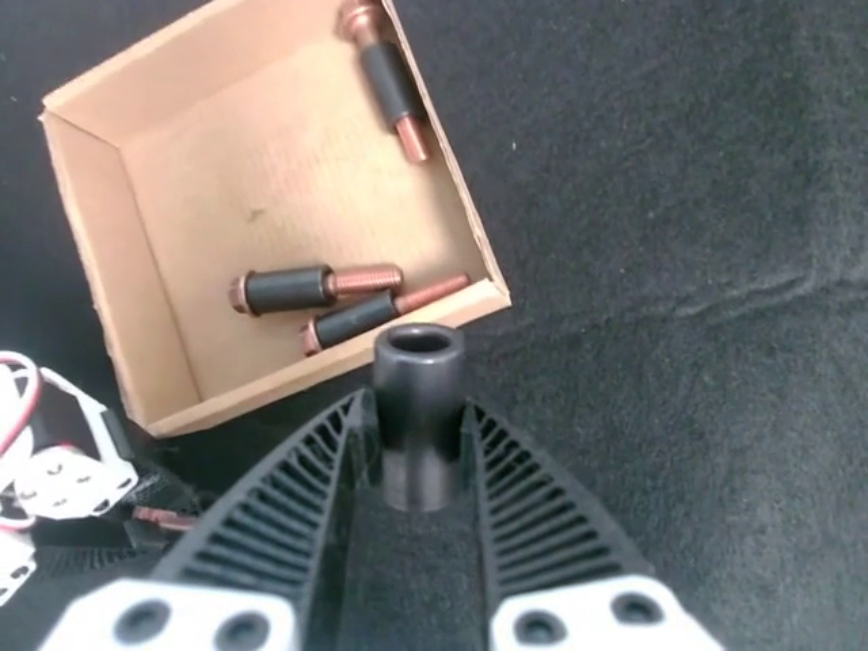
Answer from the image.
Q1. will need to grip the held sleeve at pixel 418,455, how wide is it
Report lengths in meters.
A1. About 0.017 meters.

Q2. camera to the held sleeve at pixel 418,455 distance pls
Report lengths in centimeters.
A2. About 12.7 centimeters.

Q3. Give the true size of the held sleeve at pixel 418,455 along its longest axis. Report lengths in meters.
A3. About 0.040 meters.

